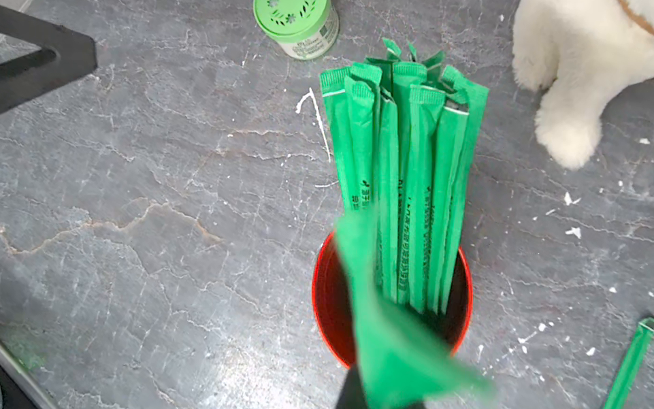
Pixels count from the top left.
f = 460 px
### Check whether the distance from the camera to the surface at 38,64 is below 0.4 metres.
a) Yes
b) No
a

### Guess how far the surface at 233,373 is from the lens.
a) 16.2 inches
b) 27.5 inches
a

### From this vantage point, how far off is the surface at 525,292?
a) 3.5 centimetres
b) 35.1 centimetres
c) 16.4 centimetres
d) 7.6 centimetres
b

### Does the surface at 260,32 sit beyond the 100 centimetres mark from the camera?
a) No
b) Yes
a

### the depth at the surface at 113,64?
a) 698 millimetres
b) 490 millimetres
b

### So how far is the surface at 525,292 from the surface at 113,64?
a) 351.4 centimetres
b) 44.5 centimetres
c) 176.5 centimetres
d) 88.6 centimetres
b

